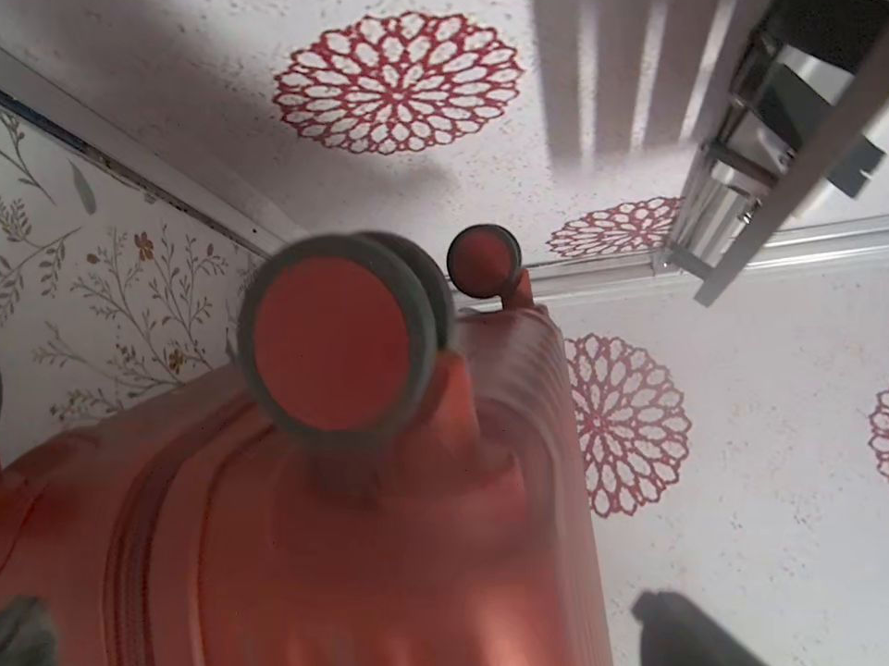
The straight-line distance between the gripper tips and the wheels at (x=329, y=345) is 70 millimetres.
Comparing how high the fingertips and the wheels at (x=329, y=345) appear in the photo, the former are lower.
